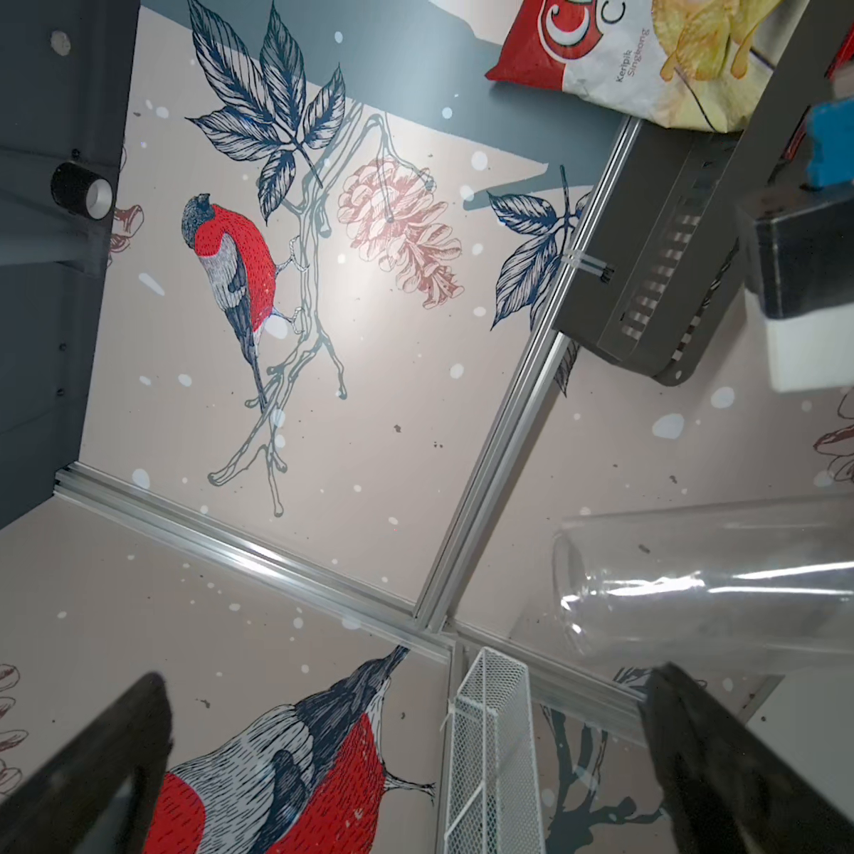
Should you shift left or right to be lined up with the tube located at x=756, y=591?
Right, as far as I can tell.
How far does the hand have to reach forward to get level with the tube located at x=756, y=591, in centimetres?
I'd say 5 cm.
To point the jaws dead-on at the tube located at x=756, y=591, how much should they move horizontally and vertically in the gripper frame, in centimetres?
It's 11 cm to the right and 3 cm down in the gripper's frame.
